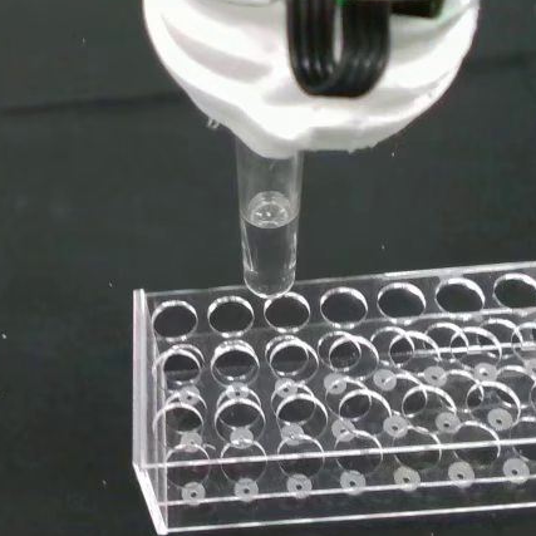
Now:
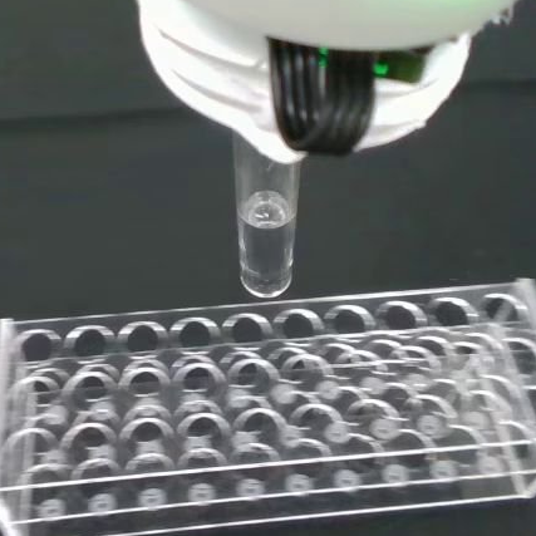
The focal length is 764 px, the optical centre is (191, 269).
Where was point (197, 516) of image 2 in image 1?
[347, 505]
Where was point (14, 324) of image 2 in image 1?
[148, 296]
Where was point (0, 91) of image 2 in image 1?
[116, 66]
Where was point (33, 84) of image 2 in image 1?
[149, 59]
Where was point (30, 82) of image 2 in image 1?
[146, 56]
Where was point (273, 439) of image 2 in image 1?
[431, 422]
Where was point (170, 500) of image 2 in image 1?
[320, 485]
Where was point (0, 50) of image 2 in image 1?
[114, 27]
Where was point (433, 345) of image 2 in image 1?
out of view
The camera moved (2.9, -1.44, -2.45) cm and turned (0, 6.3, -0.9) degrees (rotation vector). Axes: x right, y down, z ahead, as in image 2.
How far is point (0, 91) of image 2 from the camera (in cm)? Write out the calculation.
In image 1: (116, 66)
Lens distortion: small
Without the rotation = (116, 66) rotated by (0, -6.3, 0.9) degrees = (33, 61)
Shift in x = 33 - 0 = 33 px
Pixels from centre = 33 - 191 = -158 px
Depth = (focal length * move right - pixels from centre * move ahead) / shift = (764 * 2.9 - (-158) * (-2.45)) / 33 = (2215.6 - 387.1) / 33 = 1828.5 / 33 = 55.4 cm
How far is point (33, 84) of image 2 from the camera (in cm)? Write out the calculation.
In image 1: (149, 59)
Lens distortion: small
Without the rotation = (149, 59) rotated by (0, -6.3, 0.9) degrees = (67, 55)
Shift in x = 67 - 33 = 34 px
Pixels from centre = 67 - 191 = -124 px
Depth = (focal length * move right - pixels from centre * move ahead) / shift = (764 * 2.9 - (-124) * (-2.45)) / 34 = (2215.6 - 303.8) / 34 = 1911.8 / 34 = 56.2 cm
